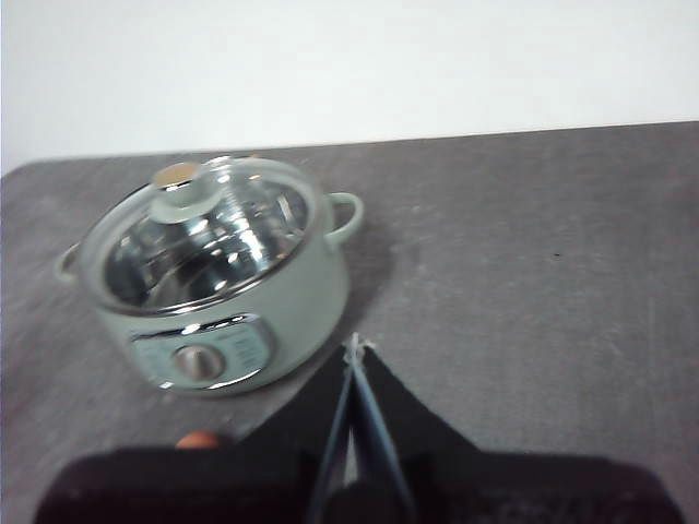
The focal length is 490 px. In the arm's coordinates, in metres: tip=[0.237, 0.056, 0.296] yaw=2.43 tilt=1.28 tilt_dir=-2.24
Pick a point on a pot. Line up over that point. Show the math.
Pot: at (295, 305)
Where the gripper would land: below the image
Error right in the image ≈ -0.082 m
Error up in the image ≈ 0.225 m
Image right, in the arm's axes = (cos(yaw), sin(yaw)) = (cos(2.43), sin(2.43)) = (-0.757, 0.653)
Image up, in the arm's axes = (-sin(yaw), cos(yaw)) = (-0.653, -0.757)
Move = error right × image right + error up × image up = -0.082 × (-0.757, 0.653) + 0.225 × (-0.653, -0.757) = (-0.085, -0.224) m
New position = tip + move = (0.237, 0.056) + (-0.085, -0.224) = (0.152, -0.168) m
Length of the move = √((-0.085)² + (-0.224)²) = 0.240 m
Already lined up (within 0.02 m)? 0.240 ≥ 0.02, so no
